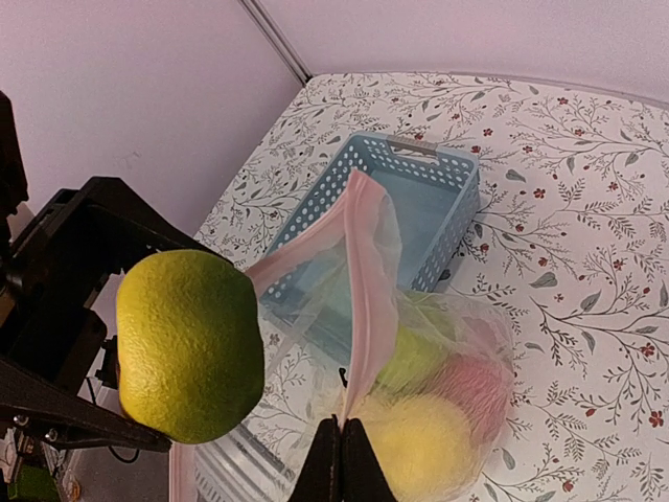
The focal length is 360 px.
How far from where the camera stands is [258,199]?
2.263 ft

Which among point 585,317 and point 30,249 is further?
point 585,317

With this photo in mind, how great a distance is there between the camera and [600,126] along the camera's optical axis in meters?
0.409

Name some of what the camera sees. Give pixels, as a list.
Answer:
- pink zipper (362, 261)

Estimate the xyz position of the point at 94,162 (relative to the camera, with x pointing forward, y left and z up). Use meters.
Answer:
(0.574, 0.473, 0.169)

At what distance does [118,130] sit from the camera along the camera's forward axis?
1.945ft

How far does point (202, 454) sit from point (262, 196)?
0.482 metres

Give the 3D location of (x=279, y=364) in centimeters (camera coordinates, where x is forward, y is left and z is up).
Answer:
(48.5, 8.1, -16.4)

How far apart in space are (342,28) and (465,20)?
28.1 centimetres

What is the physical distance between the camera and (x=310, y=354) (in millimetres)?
469

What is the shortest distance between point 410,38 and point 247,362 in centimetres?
68.6

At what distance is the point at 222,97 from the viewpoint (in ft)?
2.445

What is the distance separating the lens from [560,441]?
0.277 meters

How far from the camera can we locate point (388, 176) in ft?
1.811

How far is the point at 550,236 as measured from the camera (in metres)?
0.386

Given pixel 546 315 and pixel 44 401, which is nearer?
pixel 44 401

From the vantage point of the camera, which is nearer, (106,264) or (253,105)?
(106,264)

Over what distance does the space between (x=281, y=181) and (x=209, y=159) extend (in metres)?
0.220
